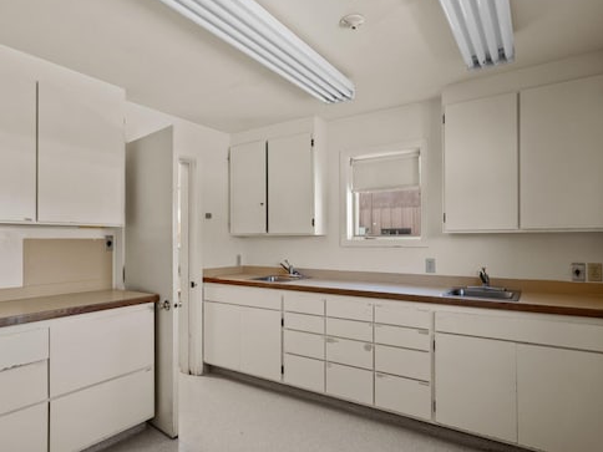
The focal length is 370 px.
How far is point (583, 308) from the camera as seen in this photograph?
212 centimetres

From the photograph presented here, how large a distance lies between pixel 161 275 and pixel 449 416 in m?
2.16

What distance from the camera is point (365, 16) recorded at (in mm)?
2012

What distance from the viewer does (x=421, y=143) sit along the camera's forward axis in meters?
3.28

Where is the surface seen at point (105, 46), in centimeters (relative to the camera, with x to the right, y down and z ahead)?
(-121, -110, 221)

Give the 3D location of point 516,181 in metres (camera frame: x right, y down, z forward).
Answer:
(1.49, -0.31, 2.67)

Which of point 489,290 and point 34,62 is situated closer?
point 34,62

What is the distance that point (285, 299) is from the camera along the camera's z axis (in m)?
3.17

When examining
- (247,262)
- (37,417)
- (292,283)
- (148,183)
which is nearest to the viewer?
(37,417)

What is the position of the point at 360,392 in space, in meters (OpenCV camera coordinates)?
(0.44, 1.26, 2.80)

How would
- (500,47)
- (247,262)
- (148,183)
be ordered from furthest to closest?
(247,262), (148,183), (500,47)

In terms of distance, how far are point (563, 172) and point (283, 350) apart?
244 cm

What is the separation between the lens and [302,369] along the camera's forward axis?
3.08 metres

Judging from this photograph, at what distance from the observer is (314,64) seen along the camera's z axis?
2.37m

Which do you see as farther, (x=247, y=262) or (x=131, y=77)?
(x=247, y=262)

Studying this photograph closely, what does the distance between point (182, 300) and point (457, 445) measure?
2.62 meters

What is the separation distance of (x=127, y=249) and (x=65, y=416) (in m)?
1.24

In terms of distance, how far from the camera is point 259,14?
6.00ft

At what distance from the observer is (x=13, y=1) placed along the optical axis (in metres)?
1.77

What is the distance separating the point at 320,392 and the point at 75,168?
98.2 inches

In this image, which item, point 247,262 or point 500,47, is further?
point 247,262

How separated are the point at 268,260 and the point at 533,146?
2609 mm

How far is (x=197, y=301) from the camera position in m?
3.66
